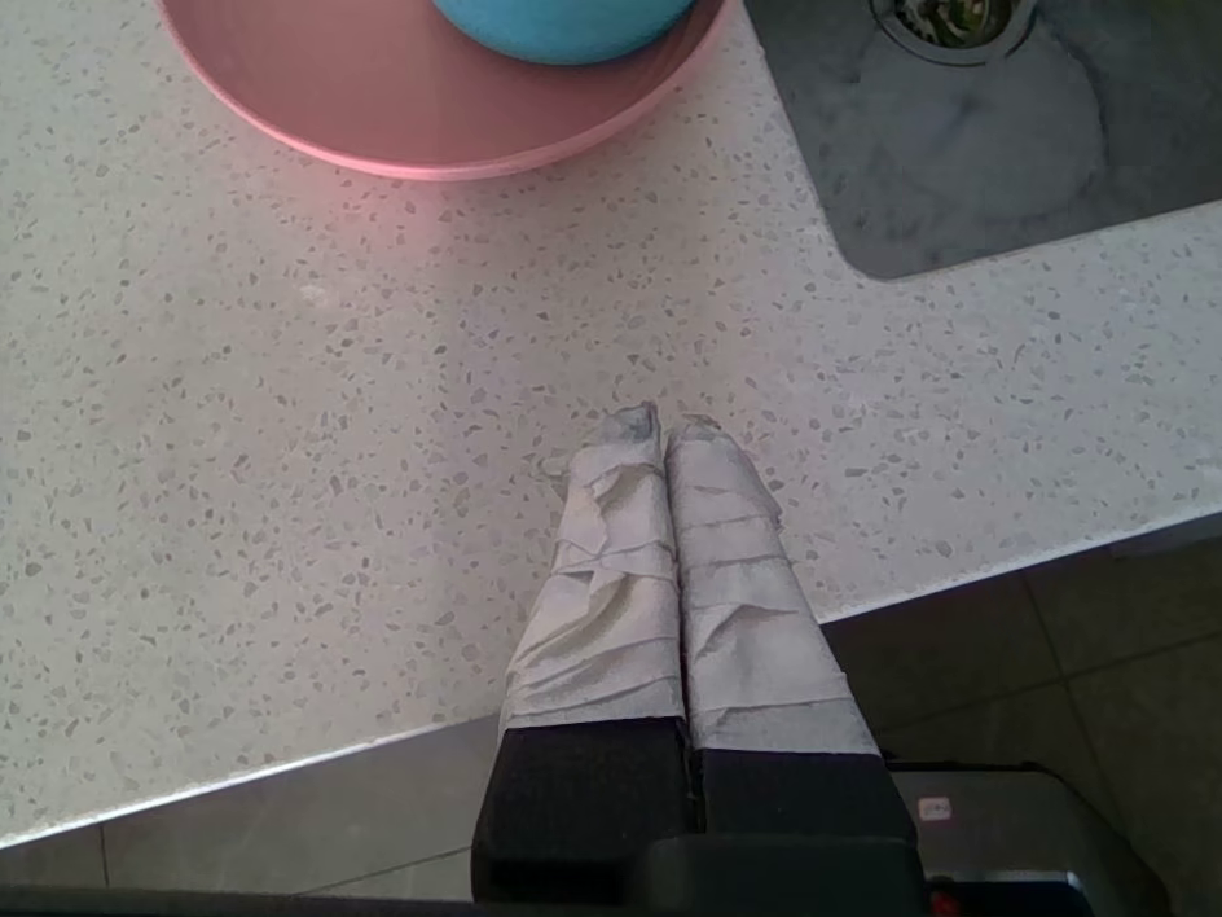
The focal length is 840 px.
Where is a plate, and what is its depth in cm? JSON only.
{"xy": [390, 109], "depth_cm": 29.1}
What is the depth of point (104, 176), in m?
0.294
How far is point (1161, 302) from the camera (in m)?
0.271
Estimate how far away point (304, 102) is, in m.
0.284
